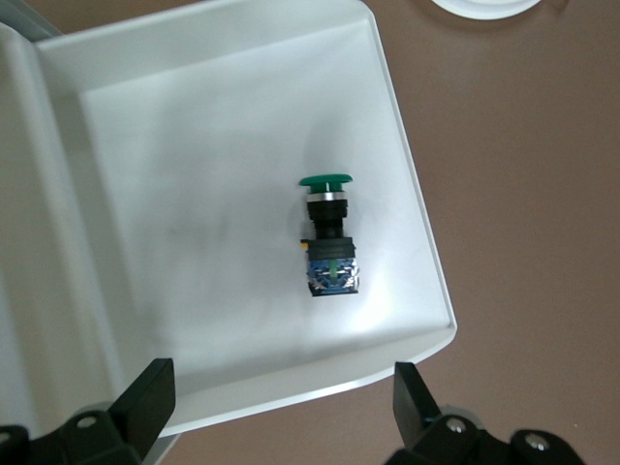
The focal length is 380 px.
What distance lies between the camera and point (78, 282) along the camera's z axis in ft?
0.825

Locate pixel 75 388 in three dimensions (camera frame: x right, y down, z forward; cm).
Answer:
(-15.5, 10.1, 24.2)

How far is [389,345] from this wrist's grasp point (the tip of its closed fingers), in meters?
0.134

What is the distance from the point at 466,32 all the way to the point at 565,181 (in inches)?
6.84

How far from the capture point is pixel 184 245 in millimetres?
295

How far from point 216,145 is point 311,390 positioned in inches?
7.74

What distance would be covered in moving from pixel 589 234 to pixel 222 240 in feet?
1.110

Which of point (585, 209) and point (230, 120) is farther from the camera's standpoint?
point (585, 209)

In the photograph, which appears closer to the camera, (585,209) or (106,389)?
(106,389)

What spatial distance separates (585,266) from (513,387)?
0.132m

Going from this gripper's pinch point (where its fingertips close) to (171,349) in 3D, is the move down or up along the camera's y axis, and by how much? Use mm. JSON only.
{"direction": "down", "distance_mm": 29}

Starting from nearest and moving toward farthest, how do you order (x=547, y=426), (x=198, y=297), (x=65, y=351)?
(x=65, y=351)
(x=198, y=297)
(x=547, y=426)

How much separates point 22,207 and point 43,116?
65 millimetres

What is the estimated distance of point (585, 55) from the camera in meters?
0.359

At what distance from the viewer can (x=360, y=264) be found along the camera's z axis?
0.939 feet

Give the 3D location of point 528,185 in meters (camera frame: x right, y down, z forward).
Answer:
(0.207, -0.047, 0.356)

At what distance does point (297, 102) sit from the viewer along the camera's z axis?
0.979 ft

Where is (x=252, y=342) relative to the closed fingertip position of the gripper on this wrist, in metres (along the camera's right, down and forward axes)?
(-0.035, 0.023, 0.122)

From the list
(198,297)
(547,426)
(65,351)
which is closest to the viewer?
(65,351)

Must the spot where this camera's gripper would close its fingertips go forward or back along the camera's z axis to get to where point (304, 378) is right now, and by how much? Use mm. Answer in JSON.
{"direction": "forward", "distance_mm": 95}

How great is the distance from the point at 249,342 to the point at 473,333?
8.33 inches

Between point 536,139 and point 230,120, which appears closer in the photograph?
point 230,120

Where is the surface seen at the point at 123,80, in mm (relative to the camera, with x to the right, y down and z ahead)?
(-154, -125, 303)

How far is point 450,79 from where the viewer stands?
0.364m

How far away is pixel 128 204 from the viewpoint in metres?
0.299

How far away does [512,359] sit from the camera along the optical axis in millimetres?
350

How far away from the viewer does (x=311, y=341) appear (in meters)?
0.283
